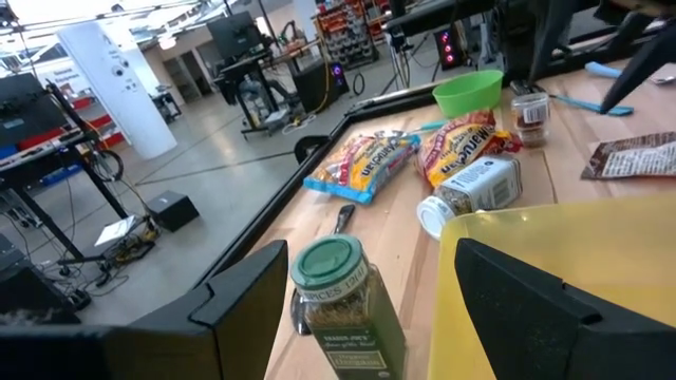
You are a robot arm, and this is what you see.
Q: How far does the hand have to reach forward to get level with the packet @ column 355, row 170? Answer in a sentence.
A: To be level with the packet @ column 355, row 170, the gripper must still advance 34.9 centimeters.
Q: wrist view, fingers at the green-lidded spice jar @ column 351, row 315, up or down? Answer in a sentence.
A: Aiming the end effector at the green-lidded spice jar @ column 351, row 315 requires, in the camera image, a move down.
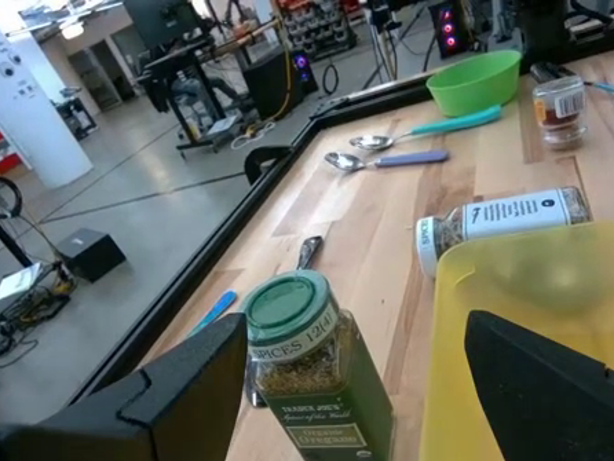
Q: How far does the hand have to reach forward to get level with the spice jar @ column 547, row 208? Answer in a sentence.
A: To be level with the spice jar @ column 547, row 208, the gripper must still advance 18.0 centimeters.
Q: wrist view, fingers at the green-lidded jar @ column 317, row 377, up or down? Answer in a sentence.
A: Aiming the end effector at the green-lidded jar @ column 317, row 377 requires, in the camera image, a move down.
